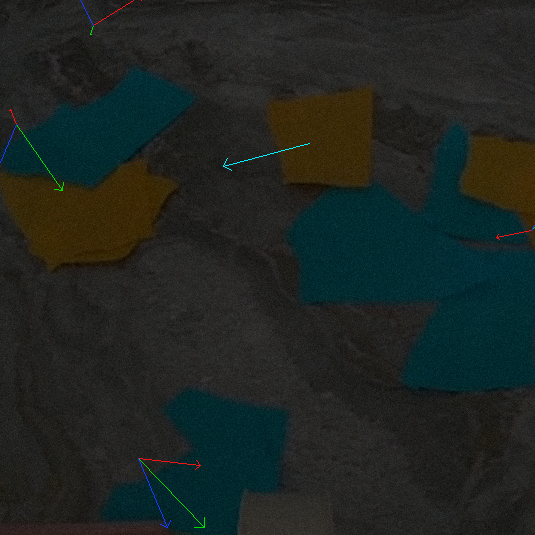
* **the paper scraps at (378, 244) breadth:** 7.1 cm.
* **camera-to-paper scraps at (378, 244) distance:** 31.7 cm.
